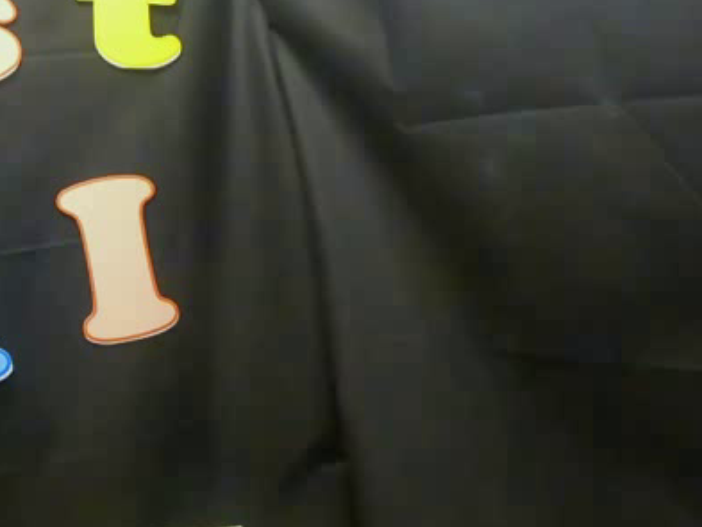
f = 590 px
How far is the surface at <16, 247> from me, looking through this camera? 69.0 centimeters
Tell me the distance from the camera to the surface at <395, 492>. 81.8 centimeters
i need the depth for the surface at <152, 347> 77.5 centimeters
Is the gap between the camera and the surface at <449, 99> smaller than 32 centimeters? Answer yes or no. no
How far into the scene is the surface at <340, 20>, counting from the camera? 85.5 centimeters
The surface at <395, 492> is how far from the surface at <90, 131>? 78.5 centimeters
What's the distance from my viewpoint to the surface at <90, 131>? 77.5 centimeters
